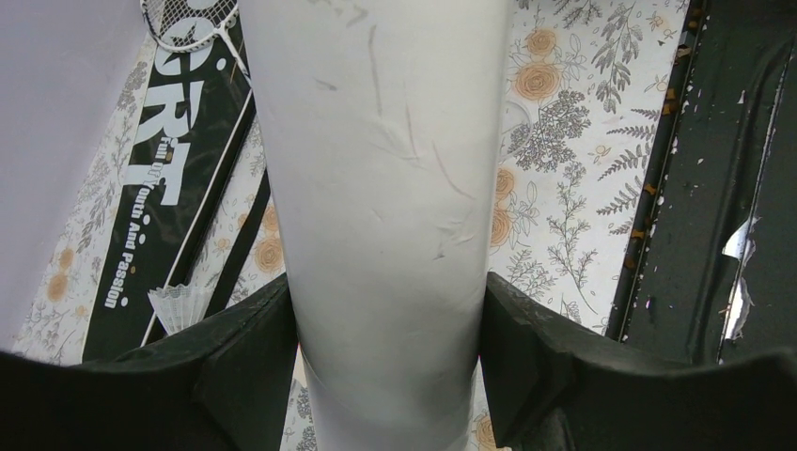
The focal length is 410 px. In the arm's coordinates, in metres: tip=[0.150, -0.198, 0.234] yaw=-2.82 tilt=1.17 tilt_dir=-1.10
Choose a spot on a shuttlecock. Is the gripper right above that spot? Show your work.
Shuttlecock: at (180, 301)
Spot straight below the gripper: (394, 280)
Gap right in the picture ≈ -0.333 m
Gap up in the picture ≈ 0.022 m (as if seen from straight overhead; perspective puts the point's pixel below the landing spot)
Picture right, in the arm's axes = (cos(yaw), sin(yaw)) = (cos(-2.82), sin(-2.82)) = (-0.949, -0.316)
Picture up, in the arm's axes = (-sin(yaw), cos(yaw)) = (0.316, -0.949)
Move = gap right · picture right + gap up · picture up = -0.333 · (-0.949, -0.316) + 0.022 · (0.316, -0.949) = (0.323, 0.084) m
Target = tip + move = (0.150, -0.198) + (0.323, 0.084) = (0.473, -0.114) m
Distance to move = √(0.323² + 0.084²) = 0.334 m
Lined up (within 0.02 m)? 0.334 ≥ 0.02, so no
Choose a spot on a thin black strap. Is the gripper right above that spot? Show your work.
Thin black strap: at (244, 240)
Spot straight below the gripper: (394, 280)
Gap right in the picture ≈ -0.265 m
Gap up in the picture ≈ 0.090 m
Picture right, in the arm's axes = (cos(yaw), sin(yaw)) = (cos(-2.82), sin(-2.82)) = (-0.949, -0.316)
Picture up, in the arm's axes = (-sin(yaw), cos(yaw)) = (0.316, -0.949)
Move = gap right · picture right + gap up · picture up = -0.265 · (-0.949, -0.316) + 0.090 · (0.316, -0.949) = (0.280, -0.002) m
Target = tip + move = (0.150, -0.198) + (0.280, -0.002) = (0.430, -0.200) m
Distance to move = √(0.280² + (-0.002)²) = 0.280 m
Lined up (within 0.02 m)? 0.280 ≥ 0.02, so no
